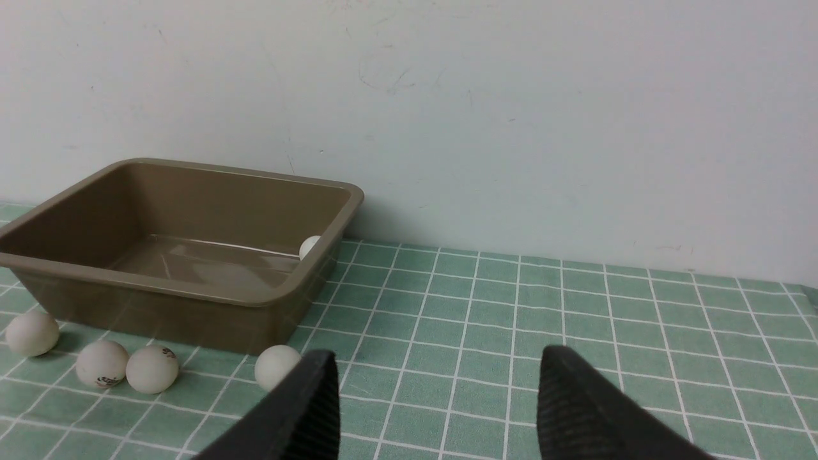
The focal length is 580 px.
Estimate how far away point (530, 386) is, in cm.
50.6
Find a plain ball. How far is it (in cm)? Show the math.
Location: (32, 331)
Edge pixels: (22, 314), (42, 353)
Apparent size = √((42 − 22)² + (353 − 314)²) = 44 px
True size ≈ 3.9 cm
Depth = focal length × true size ÷ apparent size = 580 × 3.9 ÷ 44 = 51.4 cm
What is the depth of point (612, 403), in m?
0.091
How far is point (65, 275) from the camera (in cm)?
48.7
